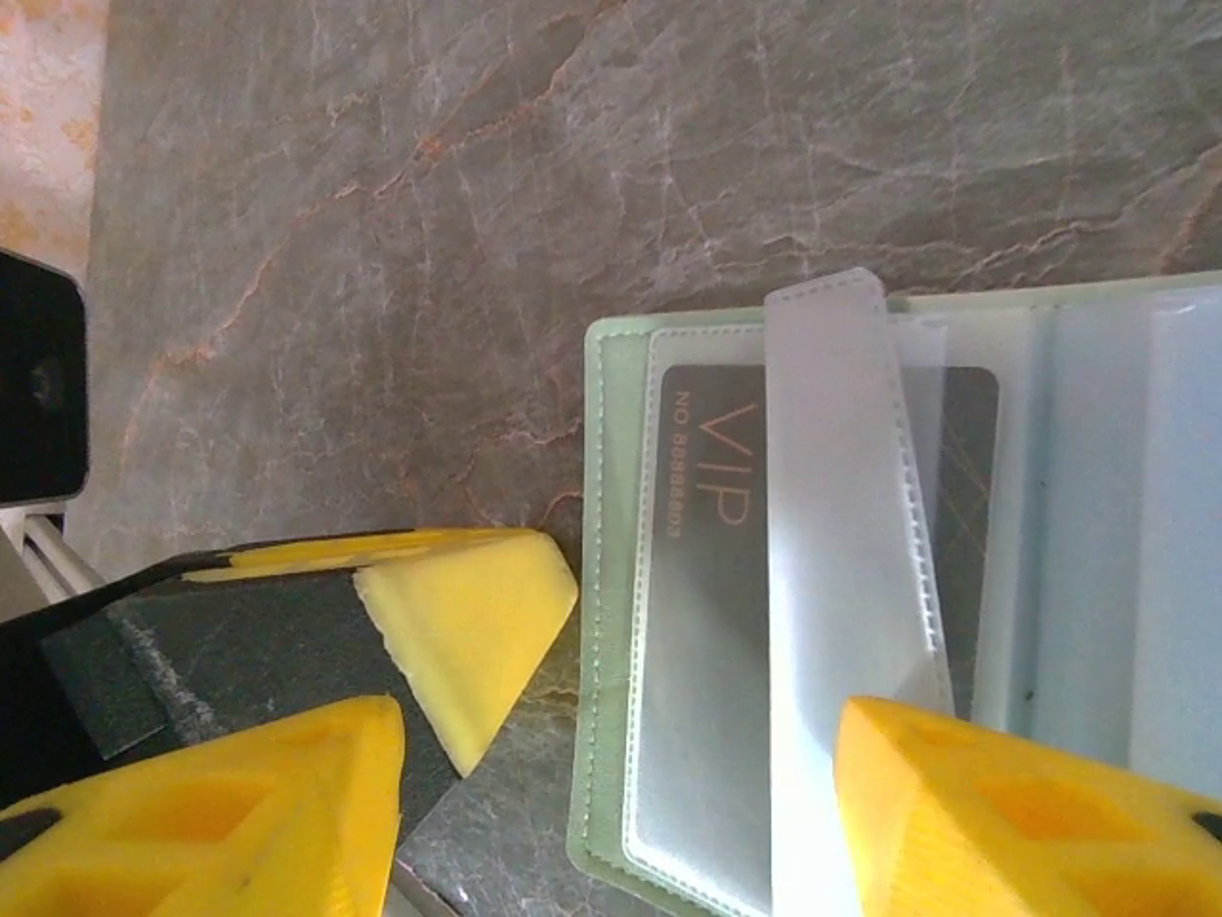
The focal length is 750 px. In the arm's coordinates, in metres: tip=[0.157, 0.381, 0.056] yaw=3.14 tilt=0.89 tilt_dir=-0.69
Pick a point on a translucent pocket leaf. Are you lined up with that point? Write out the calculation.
Translucent pocket leaf: at (850, 575)
Spot straight below the gripper: (752, 689)
Gap right in the image ≈ 0.017 m
Gap up in the image ≈ 0.018 m
Image right, in the arm's axes = (cos(yaw), sin(yaw)) = (cos(3.14), sin(3.14)) = (-1.000, 0.002)
Image up, in the arm's axes = (-sin(yaw), cos(yaw)) = (-0.002, -1.000)
Move = gap right * image right + gap up * image up = 0.017 * (-1.000, 0.002) + 0.018 * (-0.002, -1.000) = (-0.017, -0.018) m
New position = tip + move = (0.157, 0.381) + (-0.017, -0.018) = (0.140, 0.363) m
Length of the move = sqrt((-0.017)^2 + (-0.018)^2) = 0.025 m
Lined up (within 0.02 m)? 0.025 >= 0.02, so no
